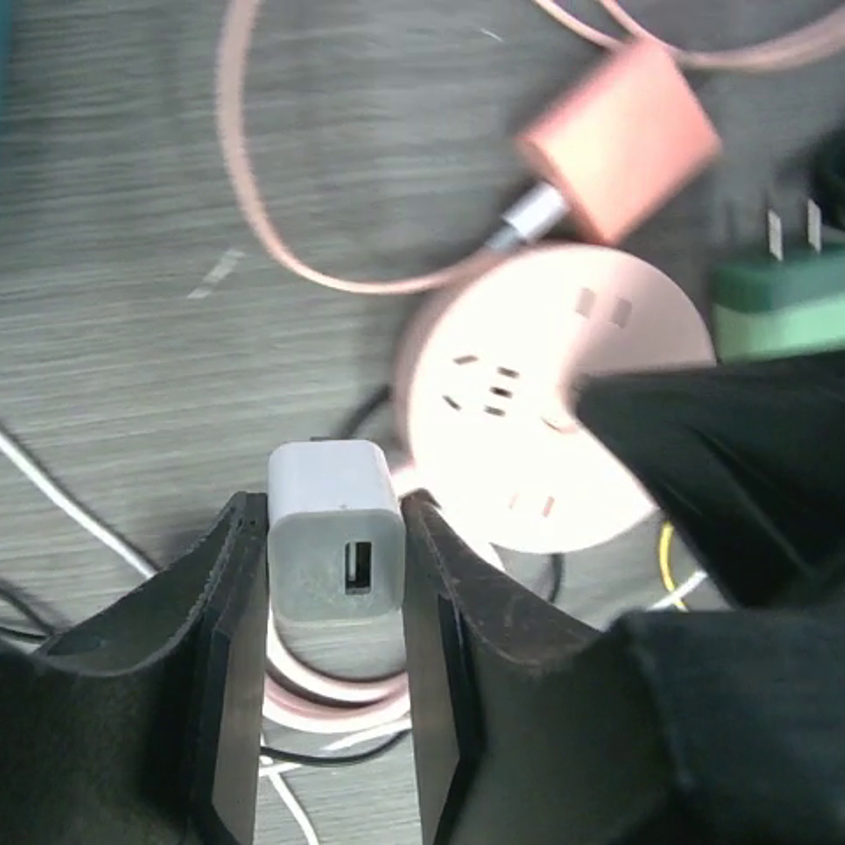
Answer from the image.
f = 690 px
A rope from the camera is just long enough to reach the white USB plug. Would it reach the green charger too?
no
Moving sideways at a steady speed, the green charger would exit the picture quickest by heading which way, right or left?
right
If a robot told to pick up whichever of the green charger or the white USB plug is on the right grabbed the wrong one, which did it grab?
the white USB plug
Suppose a cable pulls the green charger and the white USB plug toward the lens at the same speed. Does the white USB plug arrive first?
yes
